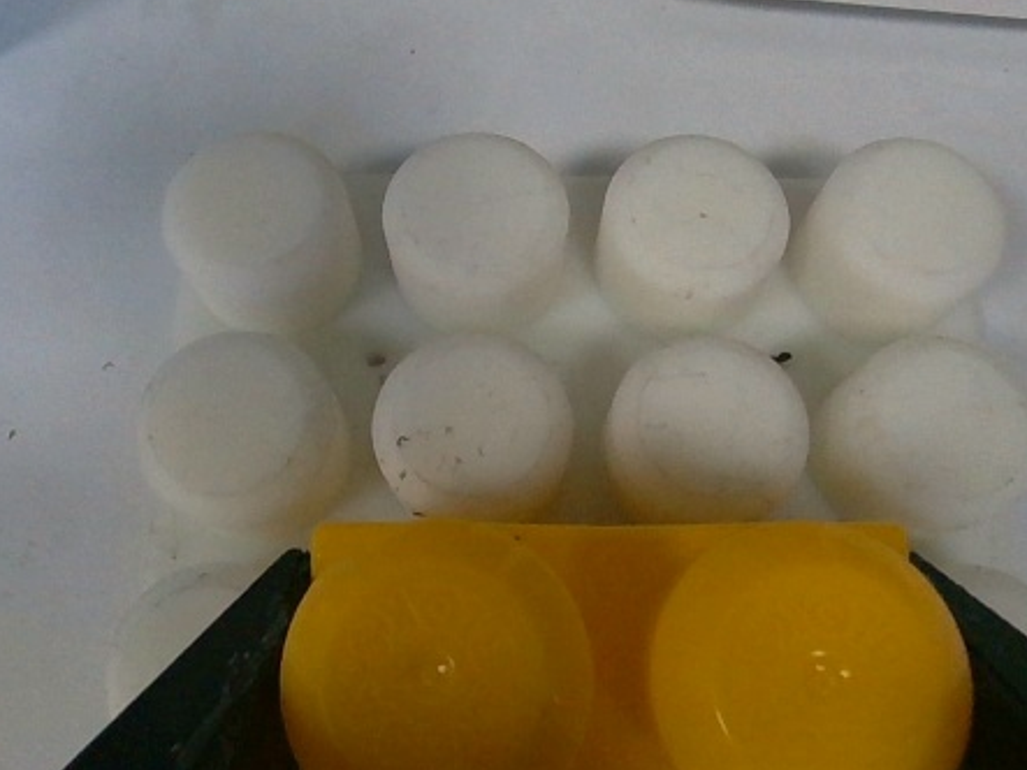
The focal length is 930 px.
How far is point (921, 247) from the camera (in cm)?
13.3
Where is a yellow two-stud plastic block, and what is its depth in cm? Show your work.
Location: (497, 680)
Endpoints: (283, 686), (970, 686)
Apparent size = 970 - 283 = 687 px
True size ~ 5.8 cm
Distance = focal length * true size / apparent size = 930 * 5.8 / 687 = 7.9 cm
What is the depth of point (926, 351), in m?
0.129
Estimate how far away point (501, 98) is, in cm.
16.7
